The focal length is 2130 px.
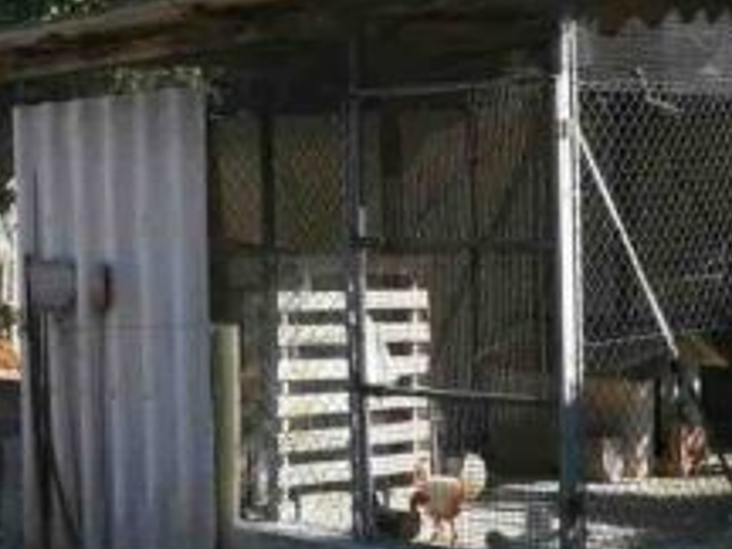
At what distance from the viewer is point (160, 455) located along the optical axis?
9415mm

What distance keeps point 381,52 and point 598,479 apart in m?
2.34

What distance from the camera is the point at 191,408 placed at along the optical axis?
9299 millimetres

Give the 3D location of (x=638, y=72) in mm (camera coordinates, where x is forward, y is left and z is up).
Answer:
(9504, -1168, 880)

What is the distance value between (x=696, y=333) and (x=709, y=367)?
0.74m

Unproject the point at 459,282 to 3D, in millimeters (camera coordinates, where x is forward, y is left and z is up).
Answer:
(11432, -478, -41)

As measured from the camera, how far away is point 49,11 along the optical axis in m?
15.0

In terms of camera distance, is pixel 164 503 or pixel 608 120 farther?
pixel 608 120

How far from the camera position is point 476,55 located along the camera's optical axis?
1145 cm

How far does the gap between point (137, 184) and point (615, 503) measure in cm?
271

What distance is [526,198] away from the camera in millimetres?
11377

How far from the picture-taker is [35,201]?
9877mm

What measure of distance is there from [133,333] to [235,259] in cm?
77

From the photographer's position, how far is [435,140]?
38.8 feet

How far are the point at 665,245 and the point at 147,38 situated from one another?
349 centimetres

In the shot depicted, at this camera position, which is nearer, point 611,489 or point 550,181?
point 550,181

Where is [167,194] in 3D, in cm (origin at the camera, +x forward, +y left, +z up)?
(930, 86, 35)

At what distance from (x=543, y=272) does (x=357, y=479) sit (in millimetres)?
2590

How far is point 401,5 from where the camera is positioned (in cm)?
861

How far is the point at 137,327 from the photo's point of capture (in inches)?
373
